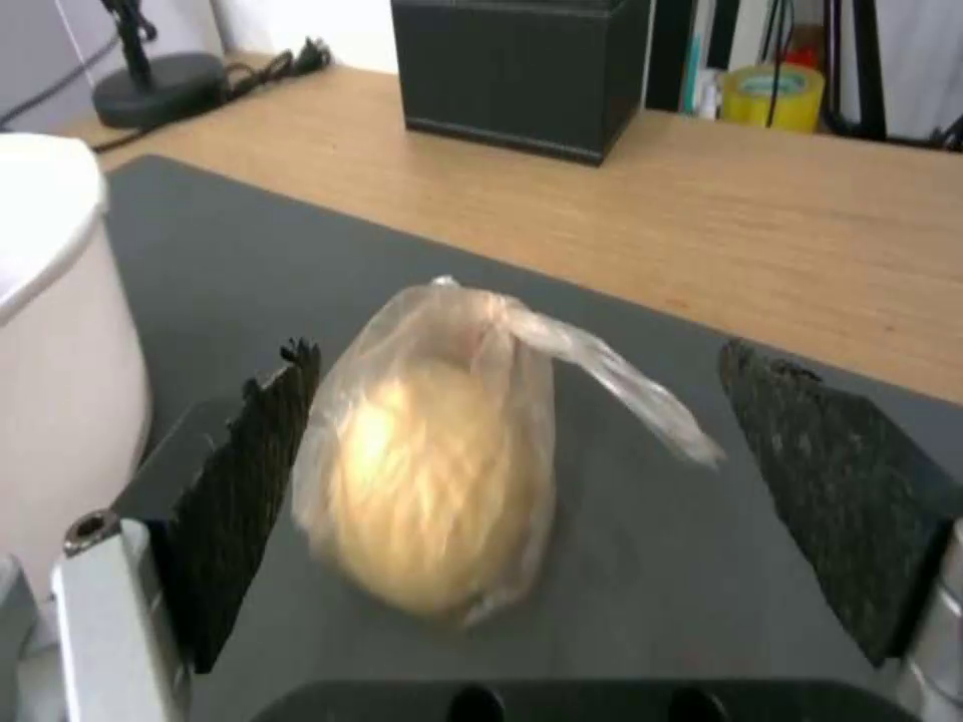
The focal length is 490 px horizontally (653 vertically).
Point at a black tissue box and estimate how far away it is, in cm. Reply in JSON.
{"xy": [540, 76], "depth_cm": 39.7}
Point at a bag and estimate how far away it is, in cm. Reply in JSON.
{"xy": [422, 479], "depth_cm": 16.1}
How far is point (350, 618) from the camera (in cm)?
18.1
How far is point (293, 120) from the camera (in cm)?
50.6
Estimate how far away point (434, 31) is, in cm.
42.5
